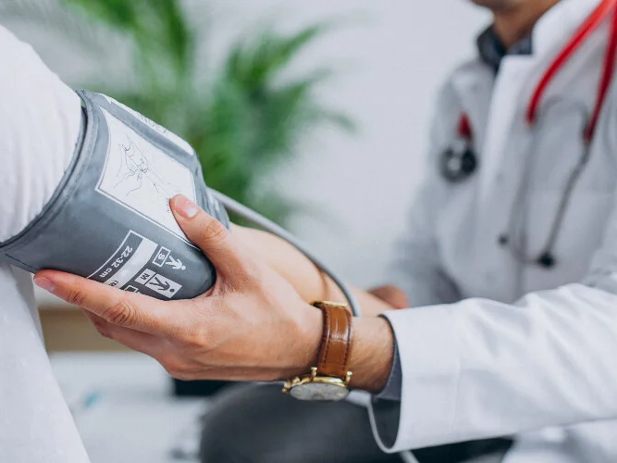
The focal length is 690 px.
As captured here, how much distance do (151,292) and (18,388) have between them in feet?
0.39

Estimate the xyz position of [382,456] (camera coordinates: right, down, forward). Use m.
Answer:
(0.09, 0.27, 0.84)

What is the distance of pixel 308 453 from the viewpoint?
828 mm

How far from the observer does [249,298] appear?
0.56 meters

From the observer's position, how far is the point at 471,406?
647 millimetres

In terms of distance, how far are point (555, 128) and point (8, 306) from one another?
726 millimetres

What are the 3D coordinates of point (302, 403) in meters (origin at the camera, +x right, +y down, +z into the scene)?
(-0.01, 0.22, 0.88)

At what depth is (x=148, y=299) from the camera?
504 mm

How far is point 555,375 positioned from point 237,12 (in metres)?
1.99

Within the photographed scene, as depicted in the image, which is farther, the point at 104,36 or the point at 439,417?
the point at 104,36

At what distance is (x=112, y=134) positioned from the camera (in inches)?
18.1

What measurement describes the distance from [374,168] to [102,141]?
202 centimetres

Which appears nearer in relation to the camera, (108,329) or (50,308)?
(108,329)

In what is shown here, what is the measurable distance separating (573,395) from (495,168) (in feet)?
1.44

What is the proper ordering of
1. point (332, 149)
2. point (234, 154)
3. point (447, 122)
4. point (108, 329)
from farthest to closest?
point (332, 149) → point (234, 154) → point (447, 122) → point (108, 329)

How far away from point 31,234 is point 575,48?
76cm

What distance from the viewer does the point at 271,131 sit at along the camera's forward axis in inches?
80.2

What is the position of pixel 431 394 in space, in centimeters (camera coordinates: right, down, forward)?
(11, 15, 64)

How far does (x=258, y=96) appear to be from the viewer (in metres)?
2.04

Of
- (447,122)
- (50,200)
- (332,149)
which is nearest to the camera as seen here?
(50,200)

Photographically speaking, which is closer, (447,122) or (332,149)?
(447,122)

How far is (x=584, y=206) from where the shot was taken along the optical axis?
86 cm

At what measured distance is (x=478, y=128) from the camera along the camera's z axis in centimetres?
111
